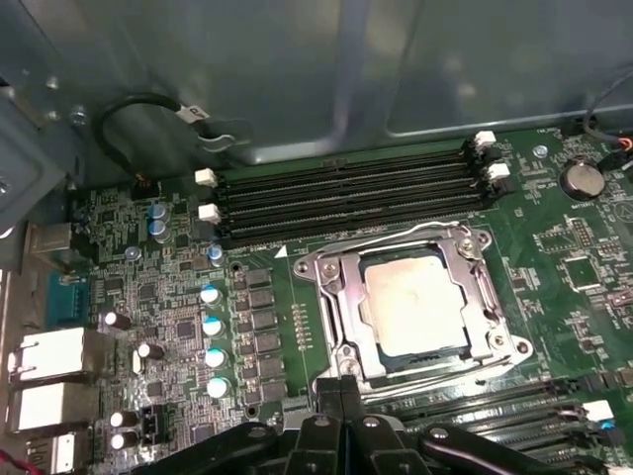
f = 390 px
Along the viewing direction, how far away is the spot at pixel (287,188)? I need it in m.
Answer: About 0.209 m from the camera.
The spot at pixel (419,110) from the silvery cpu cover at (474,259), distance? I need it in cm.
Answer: 8.0 cm
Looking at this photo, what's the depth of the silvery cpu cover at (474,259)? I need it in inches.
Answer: Depth: 7.6 in.
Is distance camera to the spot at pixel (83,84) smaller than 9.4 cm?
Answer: No.
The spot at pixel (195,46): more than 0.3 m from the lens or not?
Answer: No.
